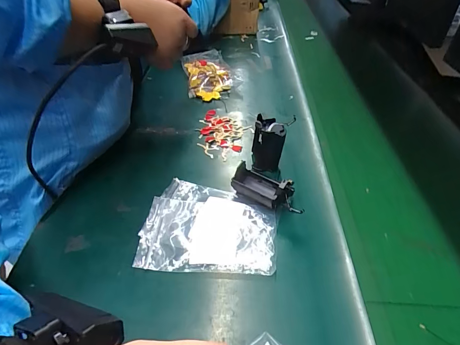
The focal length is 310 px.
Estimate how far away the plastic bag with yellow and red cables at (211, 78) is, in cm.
67.6
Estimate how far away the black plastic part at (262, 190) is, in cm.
39.8
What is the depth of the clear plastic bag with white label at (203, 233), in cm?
37.1
